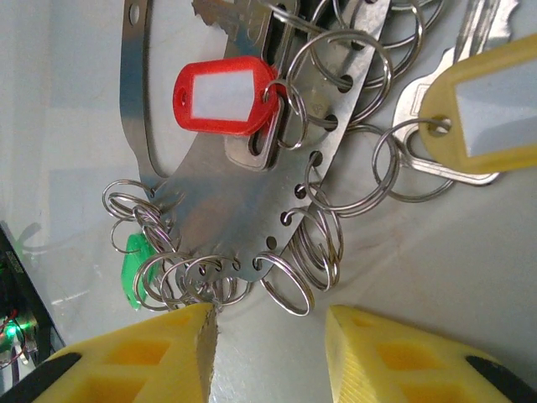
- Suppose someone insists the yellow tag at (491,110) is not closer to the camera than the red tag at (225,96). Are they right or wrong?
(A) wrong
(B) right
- (A) wrong
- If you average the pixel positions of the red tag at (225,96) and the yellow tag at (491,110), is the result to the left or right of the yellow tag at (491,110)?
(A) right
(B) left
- (B) left
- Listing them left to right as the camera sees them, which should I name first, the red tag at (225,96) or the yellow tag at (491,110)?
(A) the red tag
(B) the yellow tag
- (A) the red tag
